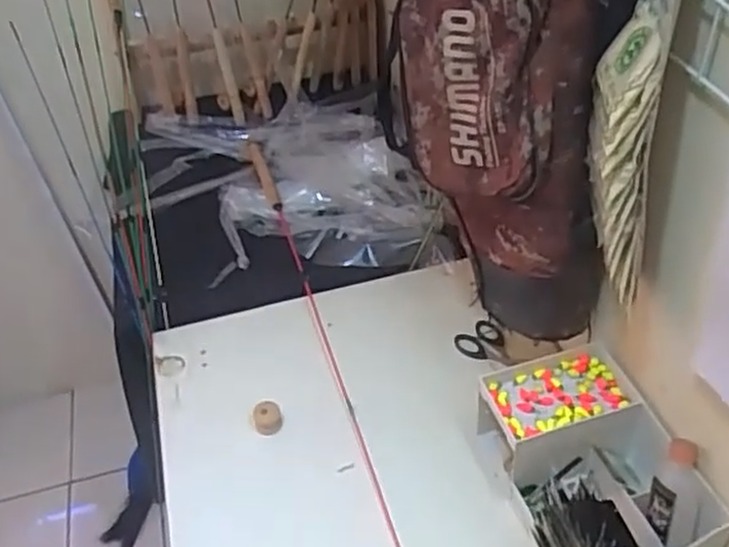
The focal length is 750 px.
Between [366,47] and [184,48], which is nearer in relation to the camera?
[184,48]

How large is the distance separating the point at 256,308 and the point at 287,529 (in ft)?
1.050

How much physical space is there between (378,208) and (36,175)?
736mm

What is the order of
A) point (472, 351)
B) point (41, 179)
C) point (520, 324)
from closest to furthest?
point (520, 324)
point (472, 351)
point (41, 179)

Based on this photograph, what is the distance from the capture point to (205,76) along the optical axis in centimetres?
154.2

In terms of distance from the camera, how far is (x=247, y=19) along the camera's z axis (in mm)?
1366

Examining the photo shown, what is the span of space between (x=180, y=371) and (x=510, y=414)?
42.7cm

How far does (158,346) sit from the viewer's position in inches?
38.84

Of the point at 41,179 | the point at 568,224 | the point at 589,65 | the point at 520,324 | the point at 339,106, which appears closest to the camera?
the point at 589,65

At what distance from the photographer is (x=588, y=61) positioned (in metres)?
0.640

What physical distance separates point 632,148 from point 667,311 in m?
0.175

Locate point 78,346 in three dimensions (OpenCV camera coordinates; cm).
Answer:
(-65.9, 16.9, 172.1)

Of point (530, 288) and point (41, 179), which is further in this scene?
point (41, 179)

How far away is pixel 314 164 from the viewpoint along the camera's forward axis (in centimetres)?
118.0

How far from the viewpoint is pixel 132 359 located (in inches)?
39.56

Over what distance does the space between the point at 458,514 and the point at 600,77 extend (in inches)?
21.69

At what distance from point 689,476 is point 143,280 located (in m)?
0.685

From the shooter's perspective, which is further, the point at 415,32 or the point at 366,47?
the point at 366,47

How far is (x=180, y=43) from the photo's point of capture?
1.321 m

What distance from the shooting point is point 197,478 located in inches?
33.76

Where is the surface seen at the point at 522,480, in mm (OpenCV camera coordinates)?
(161, 211, 760)

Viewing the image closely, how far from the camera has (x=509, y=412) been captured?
0.773 m

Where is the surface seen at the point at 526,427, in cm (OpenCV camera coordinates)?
(16.4, 15.5, 75.4)
